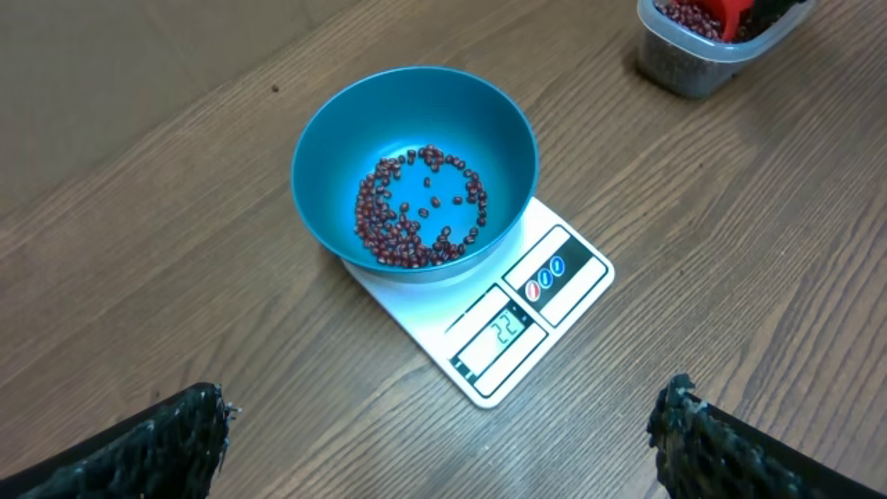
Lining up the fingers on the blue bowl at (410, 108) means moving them 2.8 cm to the left and 1.6 cm up.
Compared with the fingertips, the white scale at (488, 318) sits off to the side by 3.2 cm to the right.
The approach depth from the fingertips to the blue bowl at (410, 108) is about 30.1 cm.
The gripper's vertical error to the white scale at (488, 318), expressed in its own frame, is 12.1 cm down.
